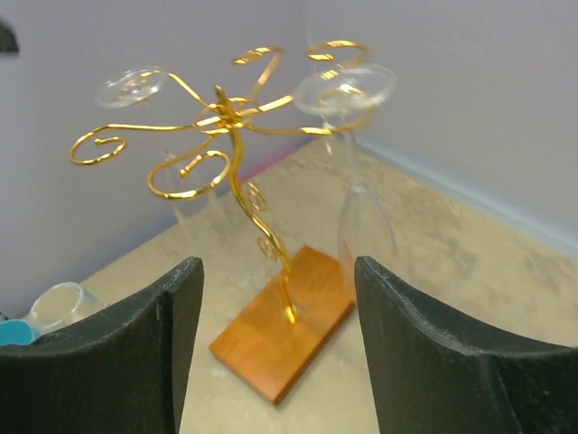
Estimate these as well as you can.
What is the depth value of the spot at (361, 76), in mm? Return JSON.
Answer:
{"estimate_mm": 275}
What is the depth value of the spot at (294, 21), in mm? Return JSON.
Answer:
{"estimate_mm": 738}
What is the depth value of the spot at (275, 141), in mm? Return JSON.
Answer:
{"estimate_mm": 839}
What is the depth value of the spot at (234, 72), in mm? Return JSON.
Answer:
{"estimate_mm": 716}
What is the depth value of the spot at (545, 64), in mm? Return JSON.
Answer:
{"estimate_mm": 446}
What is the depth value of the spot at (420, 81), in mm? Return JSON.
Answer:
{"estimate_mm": 611}
